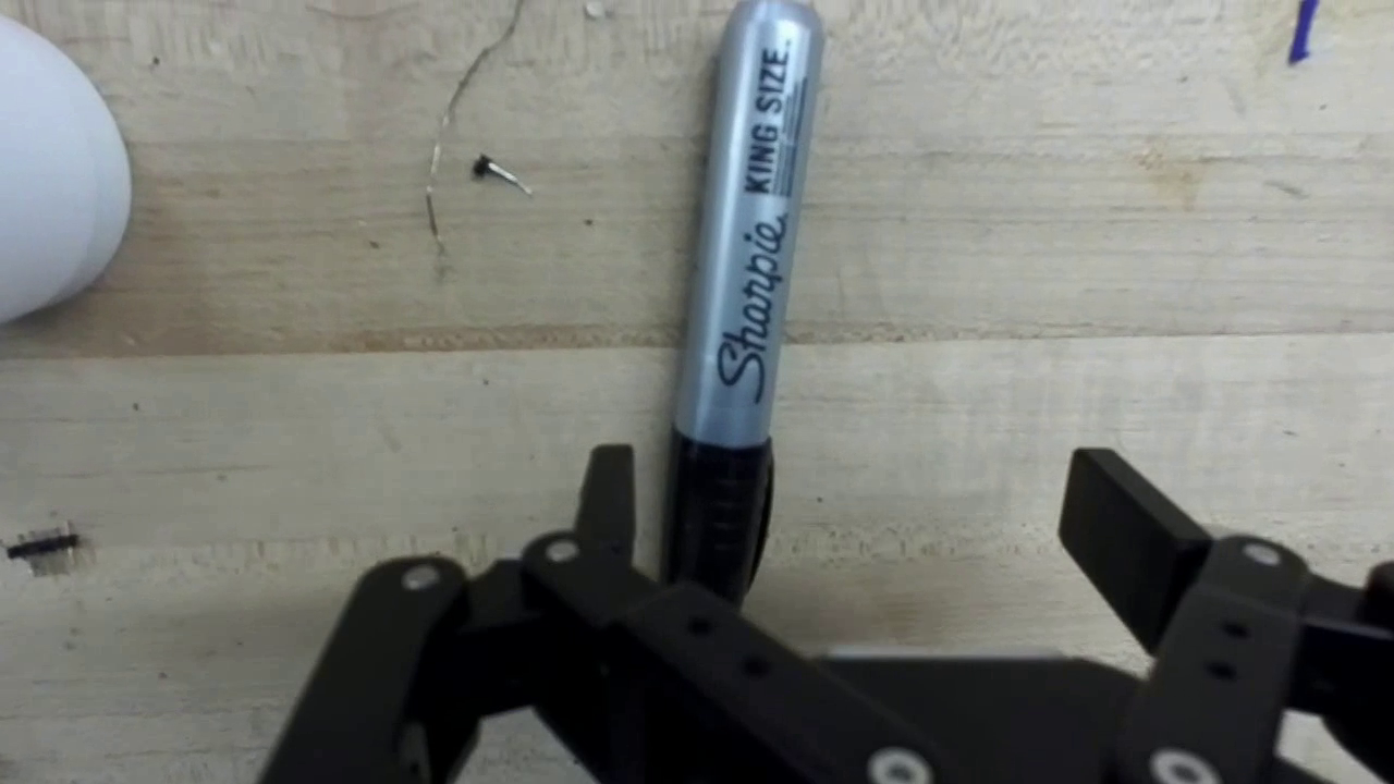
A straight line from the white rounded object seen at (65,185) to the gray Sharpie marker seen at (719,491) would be 5.5 inches long.
